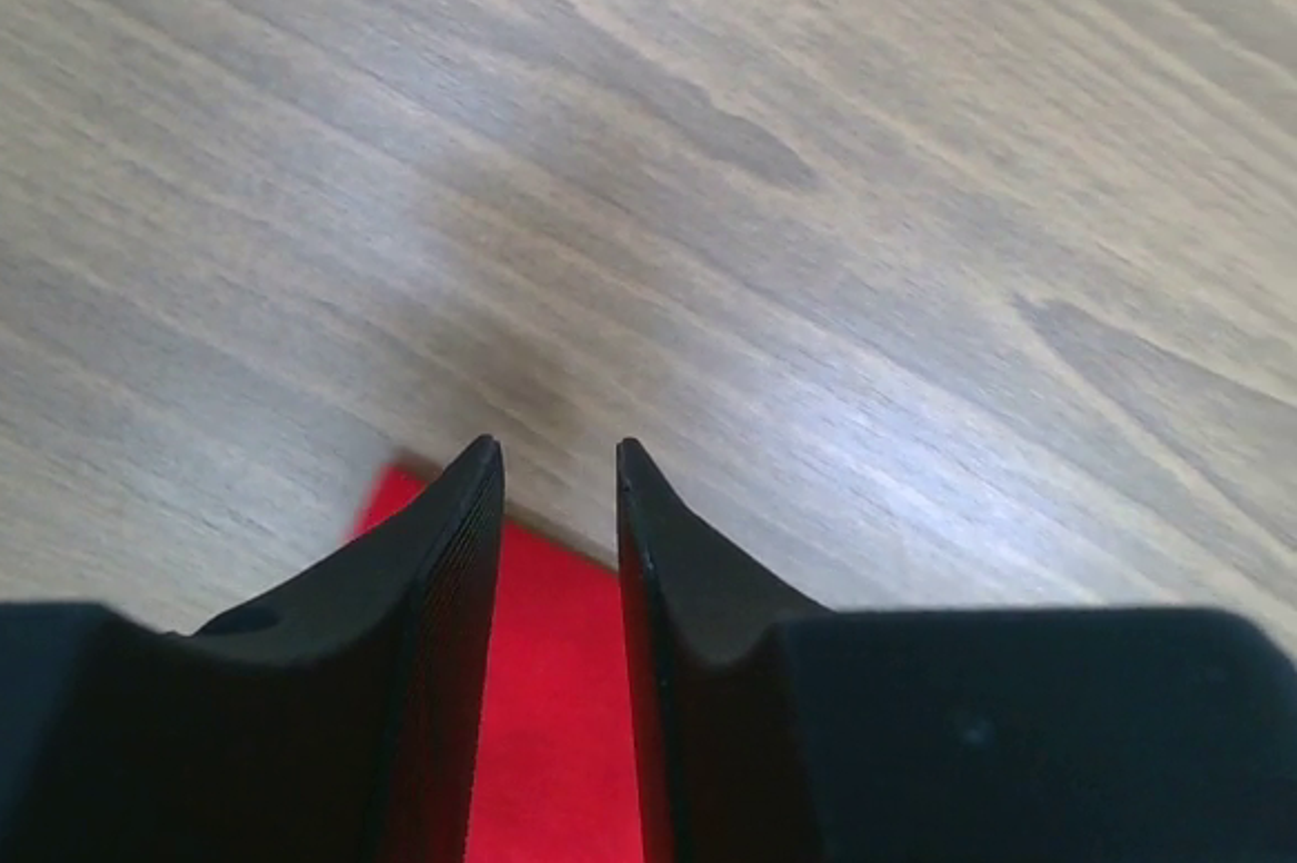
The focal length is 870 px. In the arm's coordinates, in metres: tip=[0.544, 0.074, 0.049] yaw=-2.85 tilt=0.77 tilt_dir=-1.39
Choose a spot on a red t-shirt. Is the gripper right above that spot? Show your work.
Red t-shirt: pixel (559, 717)
Going straight down, the gripper lands at: (545, 428)
Offset right in the picture ≈ 0.003 m
Offset up in the picture ≈ -0.060 m
Picture right, in the arm's axes = (cos(yaw), sin(yaw)) = (cos(-2.85), sin(-2.85)) = (-0.958, -0.287)
Picture up, in the arm's axes = (-sin(yaw), cos(yaw)) = (0.287, -0.958)
Move = offset right × picture right + offset up × picture up = 0.003 × (-0.958, -0.287) + (-0.060) × (0.287, -0.958) = (-0.020, 0.057) m
Target = tip + move = (0.544, 0.074) + (-0.020, 0.057) = (0.524, 0.131) m
Length of the move = √((-0.020)² + 0.057²) = 0.060 m
Lined up (within 0.02 m)? 0.060 ≥ 0.02, so no
